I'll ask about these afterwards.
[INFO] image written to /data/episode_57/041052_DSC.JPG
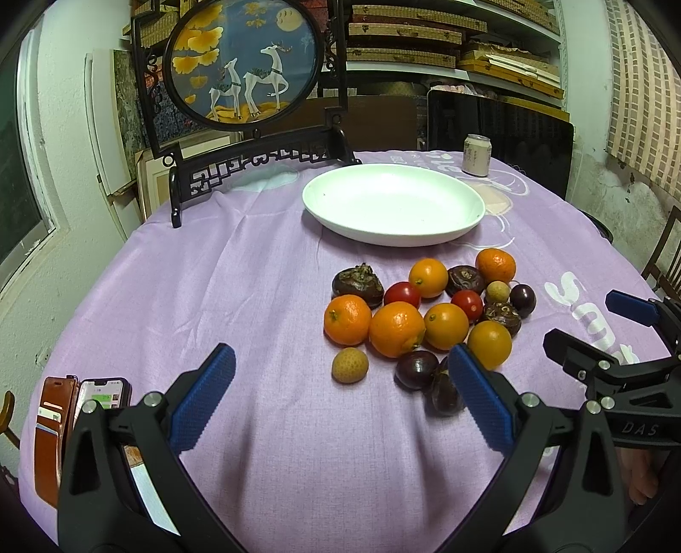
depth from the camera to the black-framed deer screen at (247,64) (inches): 13.6
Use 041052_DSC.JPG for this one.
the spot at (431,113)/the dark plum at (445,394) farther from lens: spot at (431,113)
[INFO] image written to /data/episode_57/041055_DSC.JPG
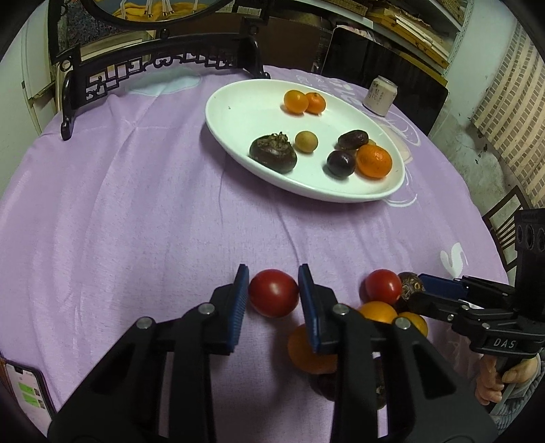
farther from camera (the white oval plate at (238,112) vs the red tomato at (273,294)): white oval plate
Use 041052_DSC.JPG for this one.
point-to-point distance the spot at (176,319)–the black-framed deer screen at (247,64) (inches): 17.4
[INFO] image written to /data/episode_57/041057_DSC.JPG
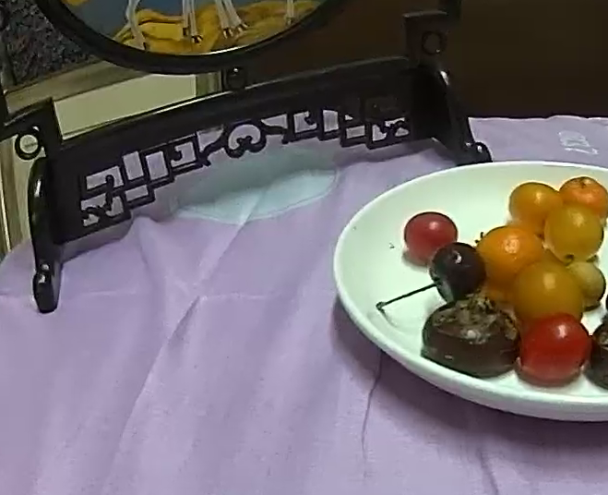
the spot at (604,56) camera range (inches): 39.9
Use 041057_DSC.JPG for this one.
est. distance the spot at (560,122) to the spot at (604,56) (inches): 23.5
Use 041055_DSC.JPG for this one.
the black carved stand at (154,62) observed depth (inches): 9.8
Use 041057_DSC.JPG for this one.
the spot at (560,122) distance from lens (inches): 22.9
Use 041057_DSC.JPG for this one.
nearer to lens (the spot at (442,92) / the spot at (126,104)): spot at (442,92)
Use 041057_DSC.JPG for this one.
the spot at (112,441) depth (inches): 10.4
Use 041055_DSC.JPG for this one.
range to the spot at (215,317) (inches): 3.0
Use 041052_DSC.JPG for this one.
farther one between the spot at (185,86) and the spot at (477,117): spot at (477,117)
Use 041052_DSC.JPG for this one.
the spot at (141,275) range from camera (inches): 11.2
